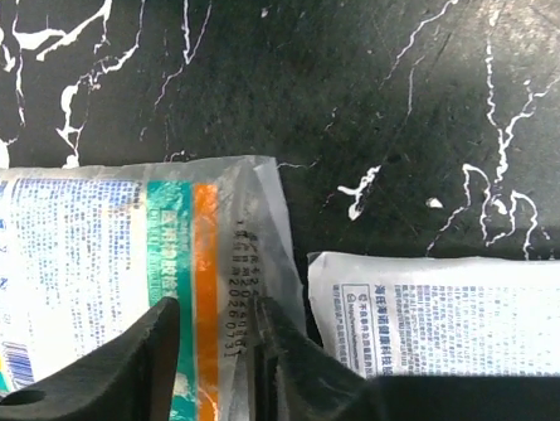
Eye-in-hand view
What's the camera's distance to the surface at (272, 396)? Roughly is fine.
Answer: Depth: 0.08 m.
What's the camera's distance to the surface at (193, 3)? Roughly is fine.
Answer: Depth: 0.14 m.
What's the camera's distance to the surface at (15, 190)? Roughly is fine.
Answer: Depth: 0.15 m.
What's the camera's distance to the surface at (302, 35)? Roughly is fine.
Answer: Depth: 0.14 m.
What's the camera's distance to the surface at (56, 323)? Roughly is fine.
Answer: Depth: 0.15 m.
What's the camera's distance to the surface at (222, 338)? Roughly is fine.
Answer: Depth: 0.15 m.
